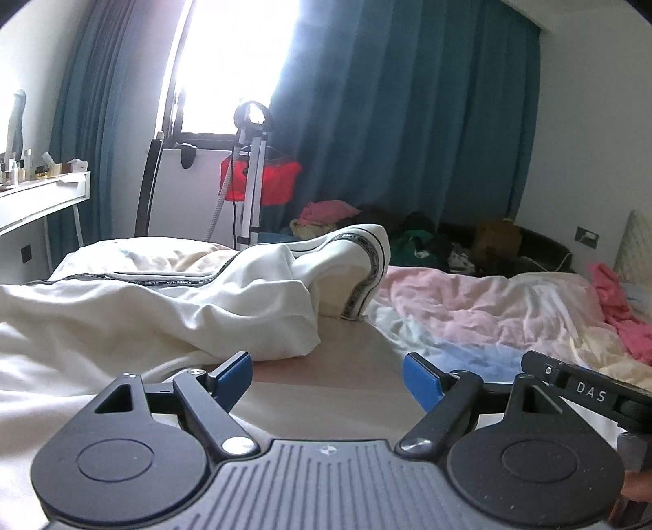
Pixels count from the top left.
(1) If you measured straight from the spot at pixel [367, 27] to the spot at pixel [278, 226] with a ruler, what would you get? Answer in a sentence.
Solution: The vector from the spot at pixel [367, 27] to the spot at pixel [278, 226] has a length of 4.2 ft.
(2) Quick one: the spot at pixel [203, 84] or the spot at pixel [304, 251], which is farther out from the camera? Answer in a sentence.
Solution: In this photo, of the spot at pixel [304, 251] and the spot at pixel [203, 84], the more distant one is the spot at pixel [203, 84].
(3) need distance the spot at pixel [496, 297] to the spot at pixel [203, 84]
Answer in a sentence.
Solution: The distance from the spot at pixel [496, 297] to the spot at pixel [203, 84] is 6.0 ft.
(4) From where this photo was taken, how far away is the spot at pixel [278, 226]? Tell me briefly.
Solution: The depth of the spot at pixel [278, 226] is 5.0 ft.
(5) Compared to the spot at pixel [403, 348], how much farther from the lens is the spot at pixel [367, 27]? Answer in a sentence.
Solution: The depth of the spot at pixel [367, 27] minus the depth of the spot at pixel [403, 348] comes out to 2.6 ft.
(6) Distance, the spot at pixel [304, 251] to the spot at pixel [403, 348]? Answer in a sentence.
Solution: From the spot at pixel [304, 251] to the spot at pixel [403, 348] it is 0.7 ft.
